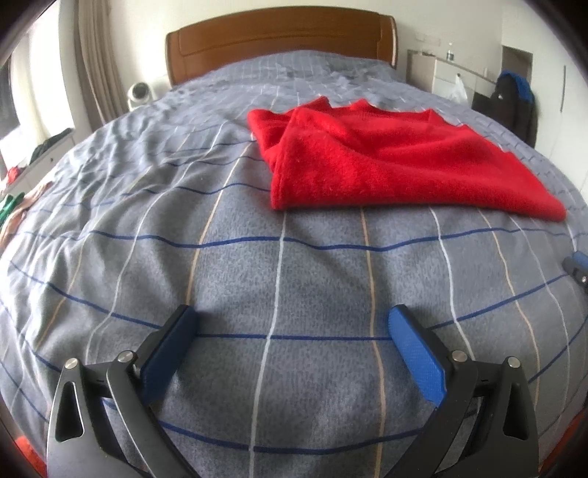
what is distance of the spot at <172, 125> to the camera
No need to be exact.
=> Roughly 0.31 metres from the viewpoint.
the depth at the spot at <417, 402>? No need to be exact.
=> Its depth is about 0.06 metres.
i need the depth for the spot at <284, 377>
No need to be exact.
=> I'd estimate 0.07 metres.
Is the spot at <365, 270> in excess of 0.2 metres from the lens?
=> no
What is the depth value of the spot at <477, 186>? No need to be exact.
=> 0.13 metres.
